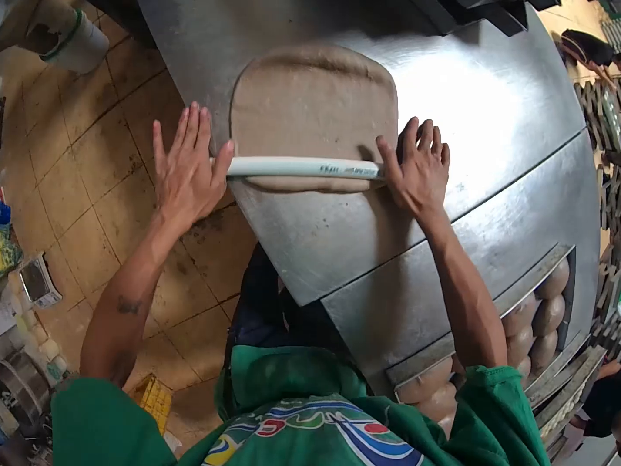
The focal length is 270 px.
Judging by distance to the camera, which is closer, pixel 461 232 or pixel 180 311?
pixel 461 232

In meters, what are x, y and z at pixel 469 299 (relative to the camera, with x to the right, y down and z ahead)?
(0.203, 0.081, 0.291)

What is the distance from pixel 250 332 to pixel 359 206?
0.381 m

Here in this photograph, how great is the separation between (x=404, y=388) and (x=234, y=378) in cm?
33.0

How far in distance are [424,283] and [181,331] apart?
1279mm

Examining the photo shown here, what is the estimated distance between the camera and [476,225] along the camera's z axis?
1.423 ft

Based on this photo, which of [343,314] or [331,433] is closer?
[331,433]

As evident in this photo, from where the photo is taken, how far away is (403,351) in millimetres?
458

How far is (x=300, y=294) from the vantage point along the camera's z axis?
1.334 feet

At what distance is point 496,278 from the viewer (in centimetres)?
45.7

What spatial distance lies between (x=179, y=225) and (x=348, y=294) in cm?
27.4

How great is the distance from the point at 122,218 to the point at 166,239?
3.694ft

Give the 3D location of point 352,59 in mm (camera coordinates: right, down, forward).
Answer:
(60, -253, 327)

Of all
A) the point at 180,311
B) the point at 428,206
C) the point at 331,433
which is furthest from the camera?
the point at 180,311

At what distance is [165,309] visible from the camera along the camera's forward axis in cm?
120.6

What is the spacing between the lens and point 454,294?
1.019ft

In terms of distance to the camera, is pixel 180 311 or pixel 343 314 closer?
pixel 343 314

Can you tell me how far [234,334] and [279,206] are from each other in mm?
349

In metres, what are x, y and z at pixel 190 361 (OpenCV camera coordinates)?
(-0.674, 0.711, 1.270)

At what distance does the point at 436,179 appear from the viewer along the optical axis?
348mm

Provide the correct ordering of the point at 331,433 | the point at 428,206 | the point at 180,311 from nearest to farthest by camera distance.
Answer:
the point at 331,433 → the point at 428,206 → the point at 180,311

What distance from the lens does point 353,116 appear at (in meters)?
0.363

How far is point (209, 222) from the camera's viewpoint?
1.192 meters
